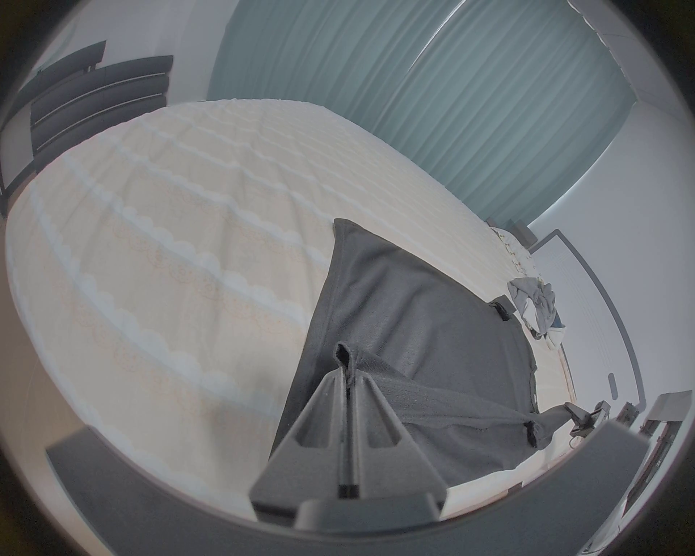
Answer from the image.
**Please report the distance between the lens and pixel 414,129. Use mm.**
1158mm from the camera.

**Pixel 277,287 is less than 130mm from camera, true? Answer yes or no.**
no

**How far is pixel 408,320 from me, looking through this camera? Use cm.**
It's 20.7cm away.

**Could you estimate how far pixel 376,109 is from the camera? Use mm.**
Estimated at 1114mm.

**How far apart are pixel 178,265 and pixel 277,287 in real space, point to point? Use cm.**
Straight line: 8.9cm.

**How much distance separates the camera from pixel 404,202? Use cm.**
Maybe 44.7cm.

